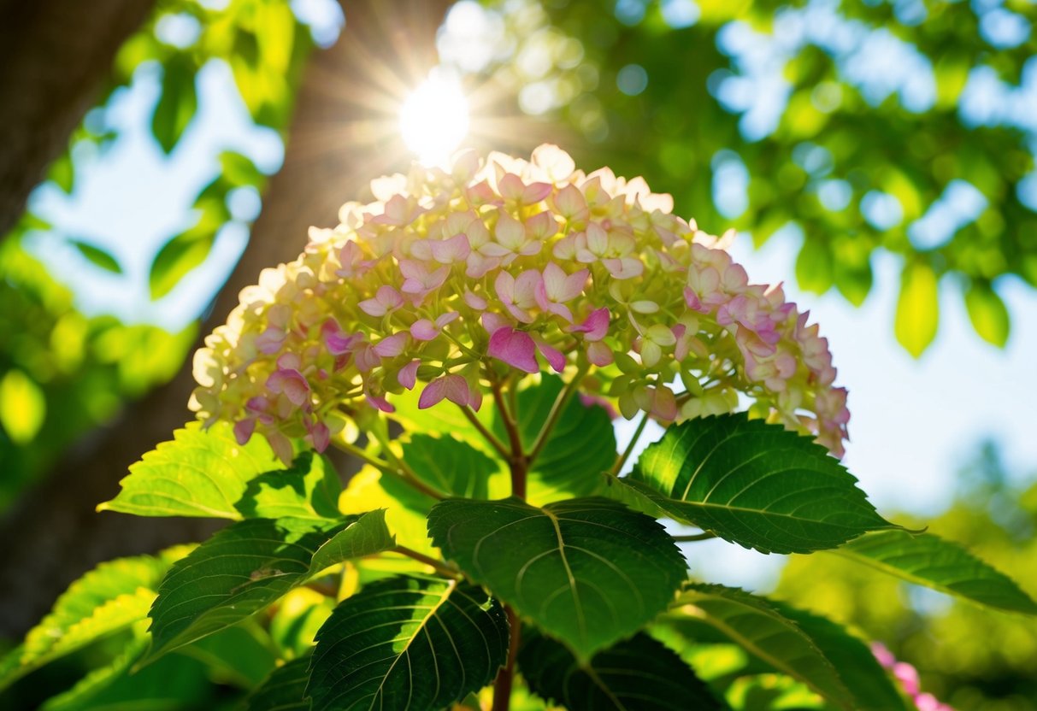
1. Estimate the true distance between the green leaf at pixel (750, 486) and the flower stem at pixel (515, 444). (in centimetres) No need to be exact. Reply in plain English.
The 3D distance between the green leaf at pixel (750, 486) and the flower stem at pixel (515, 444) comes to 8 centimetres.
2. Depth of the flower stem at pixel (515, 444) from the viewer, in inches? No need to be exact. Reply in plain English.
The flower stem at pixel (515, 444) sits 16 inches from the camera.
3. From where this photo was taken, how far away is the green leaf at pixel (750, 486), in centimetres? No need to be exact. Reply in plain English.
The green leaf at pixel (750, 486) lies at roughly 36 centimetres from the camera.
